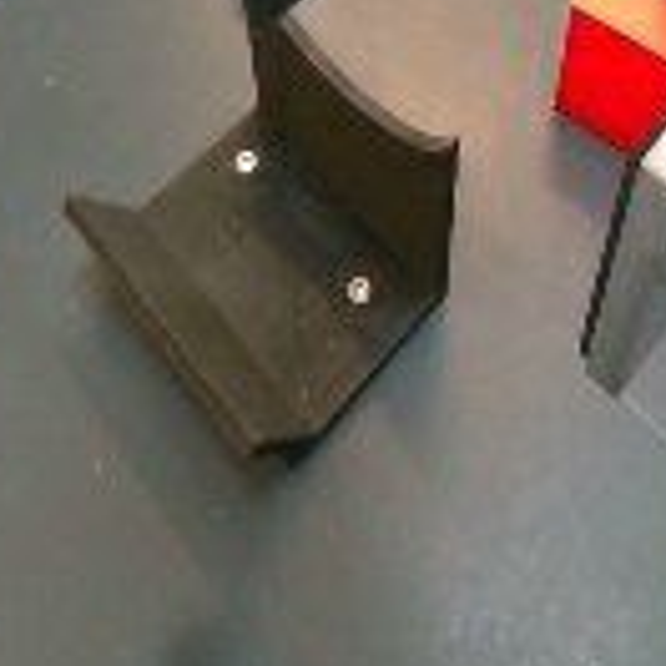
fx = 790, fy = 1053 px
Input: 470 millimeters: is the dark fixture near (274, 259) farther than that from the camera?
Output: No
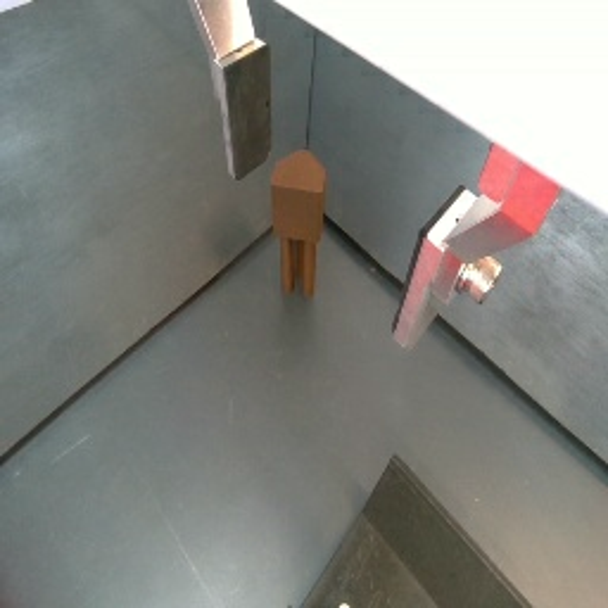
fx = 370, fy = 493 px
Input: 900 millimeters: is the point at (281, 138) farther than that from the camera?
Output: No
